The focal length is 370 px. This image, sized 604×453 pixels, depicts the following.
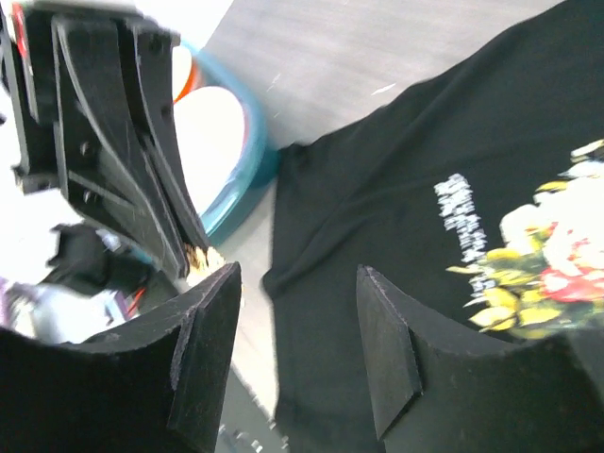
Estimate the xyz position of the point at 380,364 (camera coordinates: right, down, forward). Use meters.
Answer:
(0.021, 0.038, 0.101)

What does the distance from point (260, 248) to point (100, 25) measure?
1.101 ft

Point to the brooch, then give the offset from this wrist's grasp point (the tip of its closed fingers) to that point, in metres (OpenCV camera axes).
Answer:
[199, 256], offset (-0.051, -0.002, 0.043)

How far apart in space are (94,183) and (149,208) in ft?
0.119

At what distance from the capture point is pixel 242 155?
16.55 inches

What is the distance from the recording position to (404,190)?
0.379 m

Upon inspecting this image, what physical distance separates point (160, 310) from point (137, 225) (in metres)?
0.119

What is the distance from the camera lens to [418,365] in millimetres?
70

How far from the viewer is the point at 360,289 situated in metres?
0.135

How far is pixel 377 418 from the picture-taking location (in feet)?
0.346

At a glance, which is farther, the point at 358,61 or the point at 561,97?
the point at 358,61

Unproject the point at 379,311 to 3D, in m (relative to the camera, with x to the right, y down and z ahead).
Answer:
(0.021, 0.024, 0.103)

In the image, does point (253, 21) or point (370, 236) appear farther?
point (253, 21)

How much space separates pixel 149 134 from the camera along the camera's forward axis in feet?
0.617

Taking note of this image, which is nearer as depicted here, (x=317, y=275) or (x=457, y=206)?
(x=457, y=206)

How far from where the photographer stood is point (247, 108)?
43.4cm

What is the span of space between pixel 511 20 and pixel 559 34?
0.171ft

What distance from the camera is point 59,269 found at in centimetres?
45.9
